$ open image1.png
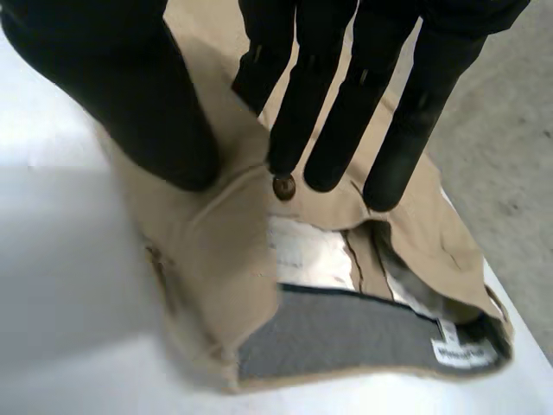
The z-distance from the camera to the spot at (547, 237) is 20.4 inches.
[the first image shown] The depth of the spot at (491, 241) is 22.3 inches.
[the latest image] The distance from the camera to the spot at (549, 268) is 20.3 inches.
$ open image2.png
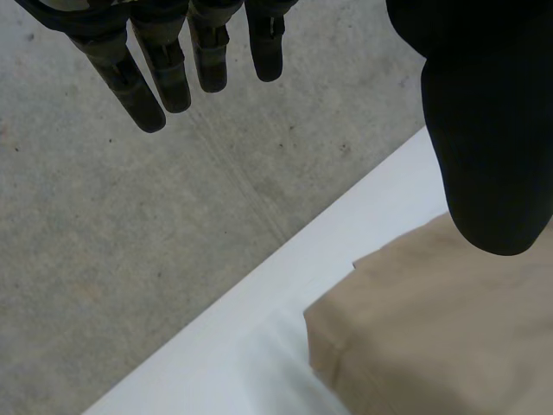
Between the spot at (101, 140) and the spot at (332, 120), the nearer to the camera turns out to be the spot at (101, 140).
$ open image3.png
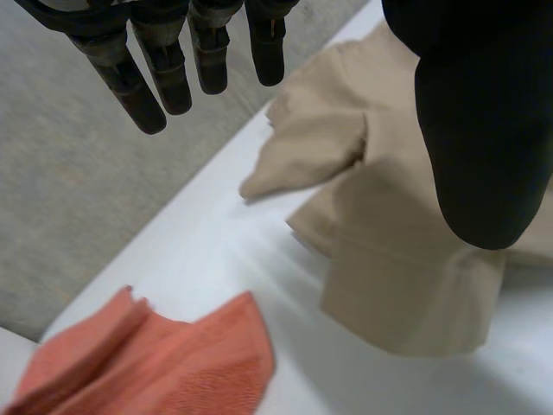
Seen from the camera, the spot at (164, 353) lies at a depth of 11.1 inches.
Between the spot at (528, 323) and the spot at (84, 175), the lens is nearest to the spot at (528, 323).
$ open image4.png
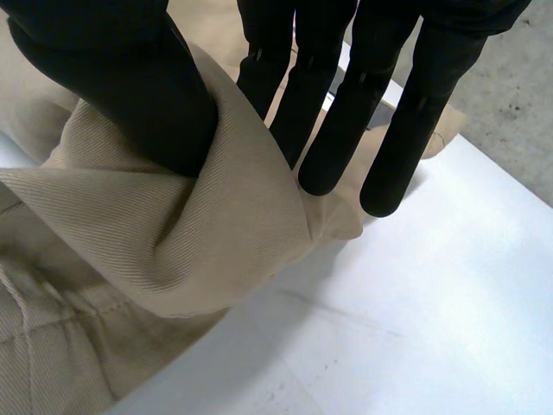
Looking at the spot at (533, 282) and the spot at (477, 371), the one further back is the spot at (533, 282).
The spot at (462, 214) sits 13.7 inches from the camera.
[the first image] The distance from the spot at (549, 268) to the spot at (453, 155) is 9.0 inches.
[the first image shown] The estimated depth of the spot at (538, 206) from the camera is 20.6 inches.
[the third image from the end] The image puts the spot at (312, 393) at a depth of 12.1 inches.
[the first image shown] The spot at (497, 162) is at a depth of 22.0 inches.
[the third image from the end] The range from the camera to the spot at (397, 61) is 28.3 inches.
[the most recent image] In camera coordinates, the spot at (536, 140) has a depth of 20.1 inches.
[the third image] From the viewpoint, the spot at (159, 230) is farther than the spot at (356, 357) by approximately 14.4 inches.
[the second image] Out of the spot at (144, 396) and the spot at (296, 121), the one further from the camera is the spot at (296, 121).
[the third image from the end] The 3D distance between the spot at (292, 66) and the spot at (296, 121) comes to 4.0 inches.
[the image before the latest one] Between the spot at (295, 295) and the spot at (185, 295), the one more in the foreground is the spot at (295, 295).
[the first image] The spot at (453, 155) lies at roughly 23.7 inches from the camera.
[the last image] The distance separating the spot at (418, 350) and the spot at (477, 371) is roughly 1.7 inches.
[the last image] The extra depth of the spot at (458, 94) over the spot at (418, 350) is 14.0 inches.
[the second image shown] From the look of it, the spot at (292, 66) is 24.8 inches from the camera.
